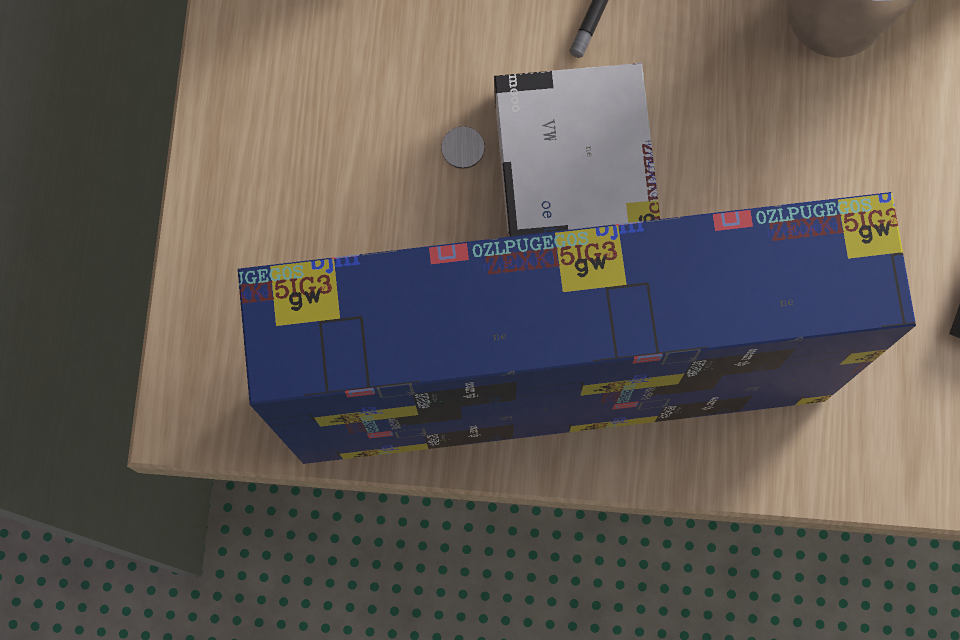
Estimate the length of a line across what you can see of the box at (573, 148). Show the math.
True span ≈ 7.5 cm
Edge pixels: (500, 156), (650, 141)
Apparent span = √((650 − 500)² + (156 − 141)²) = 151 px
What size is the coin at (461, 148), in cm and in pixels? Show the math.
True span ≈ 2.2 cm
Edge pixels: (448, 162), (477, 132)
Apparent span = √((477 − 448)² + (162 − 132)²) = 42 px
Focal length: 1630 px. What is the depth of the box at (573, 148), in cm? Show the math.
Distance from the camera = focal length × true span / apparent span = 1630 × 7.5 / 151 = 81.0 cm
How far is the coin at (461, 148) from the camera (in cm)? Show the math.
Distance from the camera = focal length × true span / apparent span = 1630 × 2.2 / 42 = 85.4 cm
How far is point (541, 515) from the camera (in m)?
1.71
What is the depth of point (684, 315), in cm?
63.3
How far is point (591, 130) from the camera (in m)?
0.81
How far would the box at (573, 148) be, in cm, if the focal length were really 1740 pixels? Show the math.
Distance from the camera = focal length × true span / apparent span = 1740 × 7.5 / 151 = 86.4 cm
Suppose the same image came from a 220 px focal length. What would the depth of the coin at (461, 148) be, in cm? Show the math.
Distance from the camera = focal length × true span / apparent span = 220 × 2.2 / 42 = 11.5 cm
